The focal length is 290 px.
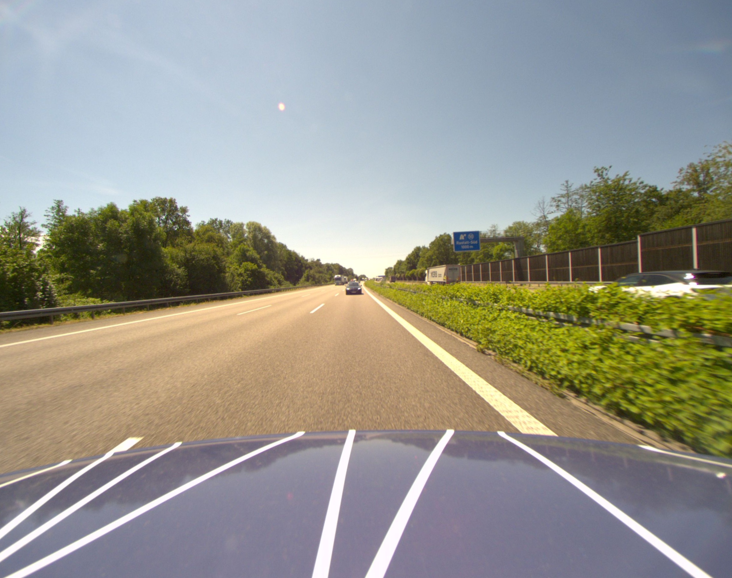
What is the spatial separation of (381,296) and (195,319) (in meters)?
17.9

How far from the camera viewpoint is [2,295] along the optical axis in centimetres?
1312

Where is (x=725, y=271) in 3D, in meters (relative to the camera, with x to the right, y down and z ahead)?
(23.71, -1.13, 20.39)

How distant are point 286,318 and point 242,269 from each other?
112 feet

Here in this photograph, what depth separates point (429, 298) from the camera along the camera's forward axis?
14886 millimetres

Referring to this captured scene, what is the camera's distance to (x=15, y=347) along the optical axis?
799cm

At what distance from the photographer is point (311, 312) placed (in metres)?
15.7

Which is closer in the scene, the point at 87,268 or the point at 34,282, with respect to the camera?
the point at 34,282

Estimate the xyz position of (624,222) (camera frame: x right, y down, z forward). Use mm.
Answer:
(25912, -6669, 30459)

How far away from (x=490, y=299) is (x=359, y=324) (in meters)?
4.60

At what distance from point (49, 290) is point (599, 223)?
43519 mm

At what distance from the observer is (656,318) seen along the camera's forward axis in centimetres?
449

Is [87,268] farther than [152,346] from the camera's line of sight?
Yes

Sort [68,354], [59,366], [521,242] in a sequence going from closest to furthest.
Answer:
1. [59,366]
2. [68,354]
3. [521,242]

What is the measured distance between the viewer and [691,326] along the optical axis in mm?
3832

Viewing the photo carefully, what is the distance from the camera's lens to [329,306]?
19064 mm

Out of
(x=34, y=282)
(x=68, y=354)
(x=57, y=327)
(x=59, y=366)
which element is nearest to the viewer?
(x=59, y=366)

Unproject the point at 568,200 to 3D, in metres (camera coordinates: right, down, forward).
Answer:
(42.33, -18.53, 62.90)

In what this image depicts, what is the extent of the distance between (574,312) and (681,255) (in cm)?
2632

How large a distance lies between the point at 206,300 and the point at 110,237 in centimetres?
1045

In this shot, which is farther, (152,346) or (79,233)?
(79,233)

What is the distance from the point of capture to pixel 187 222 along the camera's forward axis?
59545 mm

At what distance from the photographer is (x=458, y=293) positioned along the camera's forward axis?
12214 mm
